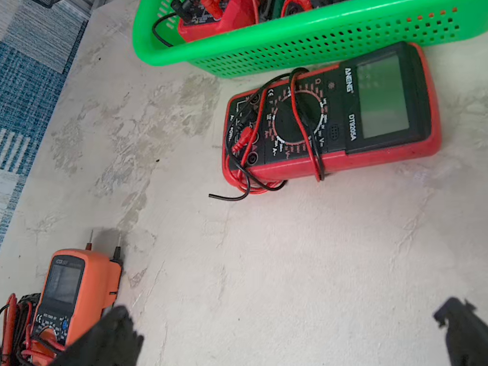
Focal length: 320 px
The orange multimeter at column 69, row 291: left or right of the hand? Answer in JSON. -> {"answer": "left"}
